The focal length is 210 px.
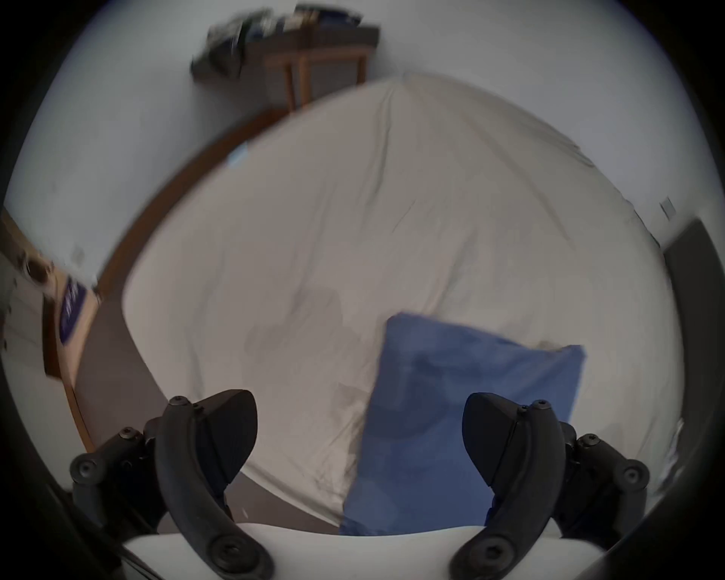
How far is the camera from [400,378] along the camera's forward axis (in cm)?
19.2

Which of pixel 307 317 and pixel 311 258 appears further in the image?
pixel 311 258

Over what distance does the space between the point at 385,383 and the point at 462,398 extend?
79 mm

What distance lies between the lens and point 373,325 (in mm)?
214

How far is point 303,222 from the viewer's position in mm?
265

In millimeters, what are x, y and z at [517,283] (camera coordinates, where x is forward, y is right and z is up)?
(234, 201, 10)

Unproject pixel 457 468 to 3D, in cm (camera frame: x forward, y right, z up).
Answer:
(15.2, 9.3, -17.5)

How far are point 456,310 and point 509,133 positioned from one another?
0.672 m

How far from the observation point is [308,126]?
38.8cm

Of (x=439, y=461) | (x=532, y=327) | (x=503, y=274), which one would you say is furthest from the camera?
(x=503, y=274)

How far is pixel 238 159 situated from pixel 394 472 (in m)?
0.573

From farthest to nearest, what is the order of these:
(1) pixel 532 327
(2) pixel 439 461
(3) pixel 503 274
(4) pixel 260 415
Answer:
(3) pixel 503 274 > (1) pixel 532 327 > (4) pixel 260 415 > (2) pixel 439 461

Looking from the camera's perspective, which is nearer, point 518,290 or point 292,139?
point 518,290

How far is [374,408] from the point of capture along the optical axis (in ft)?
0.603

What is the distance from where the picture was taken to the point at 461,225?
0.879 feet

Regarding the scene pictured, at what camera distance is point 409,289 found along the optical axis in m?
0.229

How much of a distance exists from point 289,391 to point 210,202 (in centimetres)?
34.6

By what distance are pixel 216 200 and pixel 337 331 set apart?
319 mm

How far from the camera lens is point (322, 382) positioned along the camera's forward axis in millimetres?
193

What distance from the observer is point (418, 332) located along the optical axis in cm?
20.3

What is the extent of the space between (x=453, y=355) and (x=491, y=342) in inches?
1.88

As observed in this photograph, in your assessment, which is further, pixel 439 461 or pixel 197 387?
pixel 197 387

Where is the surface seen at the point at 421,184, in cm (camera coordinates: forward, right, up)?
(29.9, 9.1, 16.5)
